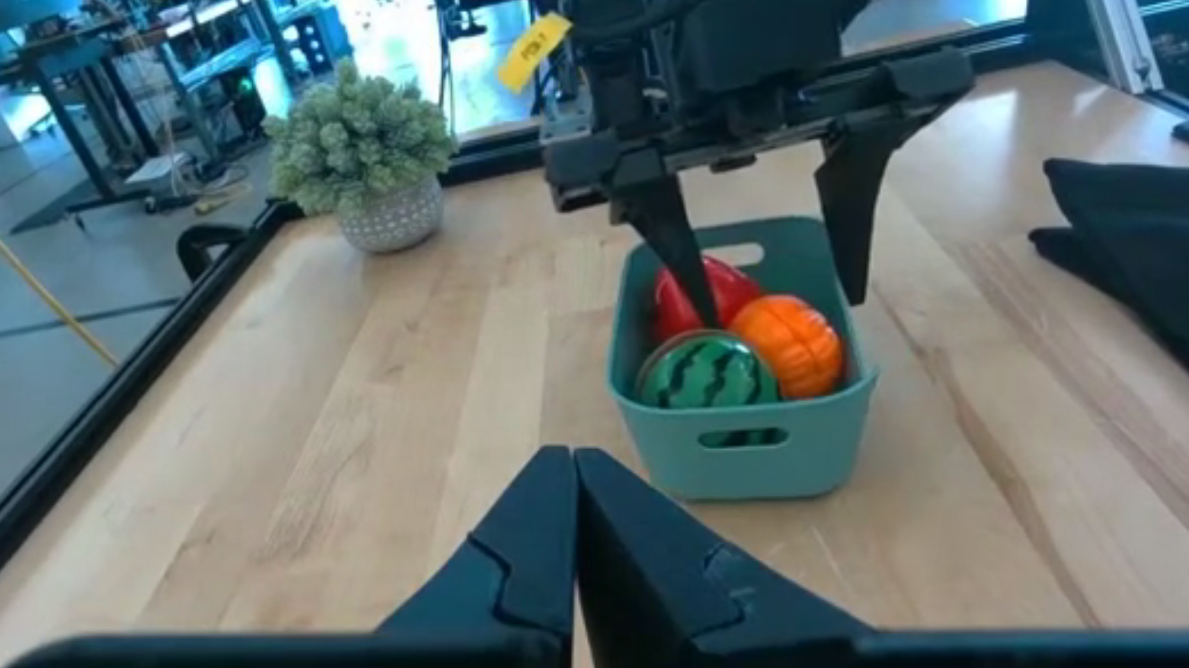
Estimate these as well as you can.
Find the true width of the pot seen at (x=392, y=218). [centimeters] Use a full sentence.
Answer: The estimated width of the pot seen at (x=392, y=218) is 5 centimeters.
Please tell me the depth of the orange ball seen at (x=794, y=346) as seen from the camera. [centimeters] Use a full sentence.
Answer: The orange ball seen at (x=794, y=346) lies at roughly 32 centimeters from the camera.
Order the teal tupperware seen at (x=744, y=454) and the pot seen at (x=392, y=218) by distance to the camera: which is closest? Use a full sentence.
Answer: Looking at the teal tupperware seen at (x=744, y=454) and the pot seen at (x=392, y=218), the camera sits closer to the teal tupperware.
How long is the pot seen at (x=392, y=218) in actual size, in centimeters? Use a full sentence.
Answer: At its longest, the pot seen at (x=392, y=218) measures roughly 8 centimeters.
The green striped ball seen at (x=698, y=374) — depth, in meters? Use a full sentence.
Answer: The green striped ball seen at (x=698, y=374) appears at a camera distance of 0.30 meters.
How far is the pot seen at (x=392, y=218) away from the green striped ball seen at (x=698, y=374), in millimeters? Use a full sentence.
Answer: Measured point to point, the pot seen at (x=392, y=218) and the green striped ball seen at (x=698, y=374) are 362 millimeters apart.
